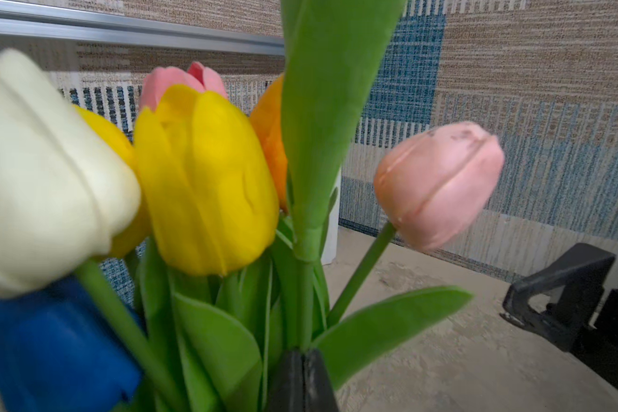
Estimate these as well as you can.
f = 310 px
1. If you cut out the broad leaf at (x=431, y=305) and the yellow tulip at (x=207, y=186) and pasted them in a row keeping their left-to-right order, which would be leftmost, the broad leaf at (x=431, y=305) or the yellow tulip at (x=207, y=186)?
the yellow tulip
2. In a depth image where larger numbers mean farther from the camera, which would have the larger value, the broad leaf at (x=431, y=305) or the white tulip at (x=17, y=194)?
the broad leaf
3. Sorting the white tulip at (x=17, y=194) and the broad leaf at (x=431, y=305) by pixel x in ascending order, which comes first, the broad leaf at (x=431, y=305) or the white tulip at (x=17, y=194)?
the white tulip
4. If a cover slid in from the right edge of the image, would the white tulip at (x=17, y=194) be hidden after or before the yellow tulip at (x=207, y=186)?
after
